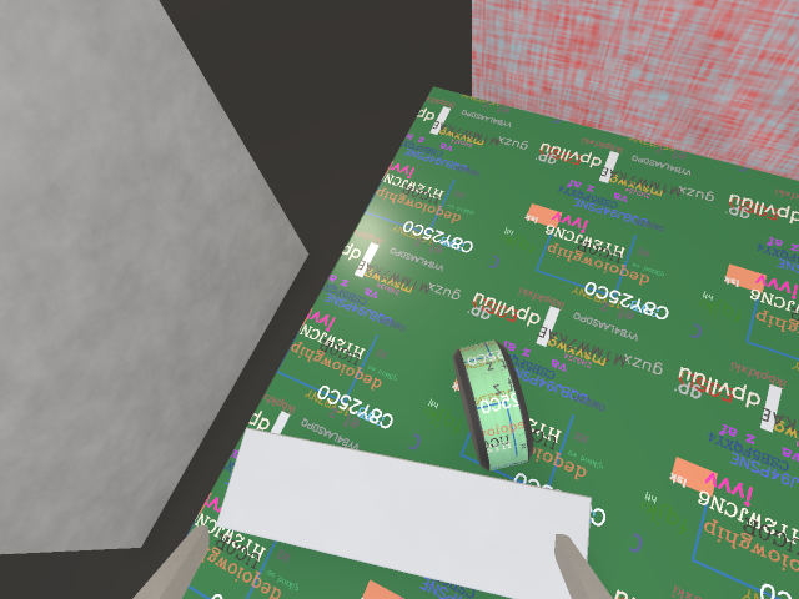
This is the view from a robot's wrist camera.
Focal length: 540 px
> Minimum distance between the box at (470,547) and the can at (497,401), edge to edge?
About 8 mm.
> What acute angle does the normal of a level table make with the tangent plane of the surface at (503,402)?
About 78°.
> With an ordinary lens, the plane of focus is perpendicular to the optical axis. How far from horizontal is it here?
About 24°.
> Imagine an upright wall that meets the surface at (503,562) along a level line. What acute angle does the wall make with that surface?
About 90°.
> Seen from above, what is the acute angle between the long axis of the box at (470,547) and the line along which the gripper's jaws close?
About 11°.
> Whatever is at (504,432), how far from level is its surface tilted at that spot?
About 37°.
